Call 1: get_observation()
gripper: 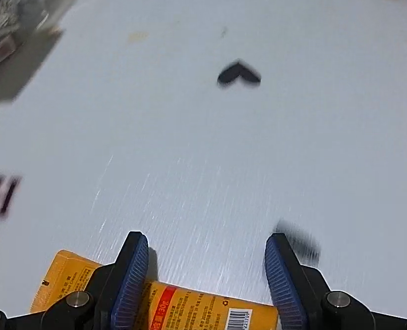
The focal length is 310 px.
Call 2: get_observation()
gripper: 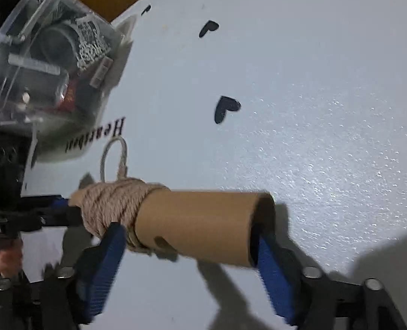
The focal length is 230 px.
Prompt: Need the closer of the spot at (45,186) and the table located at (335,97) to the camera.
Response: the table located at (335,97)

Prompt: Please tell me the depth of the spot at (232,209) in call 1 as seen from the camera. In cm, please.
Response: approx. 14.0 centimeters

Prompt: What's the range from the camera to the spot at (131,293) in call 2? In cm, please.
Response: approx. 18.6 centimeters

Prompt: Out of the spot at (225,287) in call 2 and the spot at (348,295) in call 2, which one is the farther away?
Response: the spot at (225,287) in call 2

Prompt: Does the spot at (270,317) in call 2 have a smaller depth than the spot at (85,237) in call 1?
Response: yep

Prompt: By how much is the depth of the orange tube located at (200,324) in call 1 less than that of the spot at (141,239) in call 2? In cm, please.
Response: 4.5 centimeters

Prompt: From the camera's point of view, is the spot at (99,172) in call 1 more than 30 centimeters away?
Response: nope

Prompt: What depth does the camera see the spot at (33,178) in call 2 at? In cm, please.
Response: approx. 54.7 centimeters

